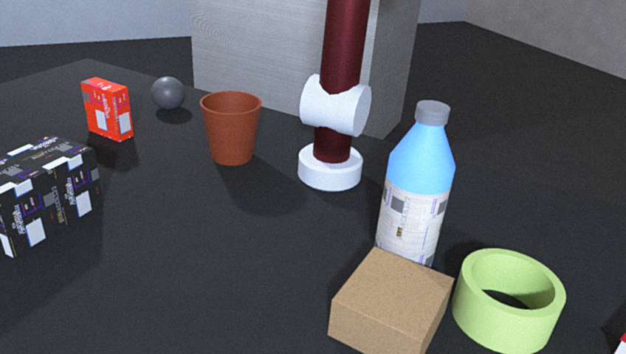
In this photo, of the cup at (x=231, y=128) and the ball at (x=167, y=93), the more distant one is the ball.
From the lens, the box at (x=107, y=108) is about 726 mm away.
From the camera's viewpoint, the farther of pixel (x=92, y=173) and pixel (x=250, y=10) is pixel (x=250, y=10).
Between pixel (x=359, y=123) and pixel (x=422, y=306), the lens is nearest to pixel (x=422, y=306).
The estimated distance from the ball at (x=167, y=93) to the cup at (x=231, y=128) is 216 mm.
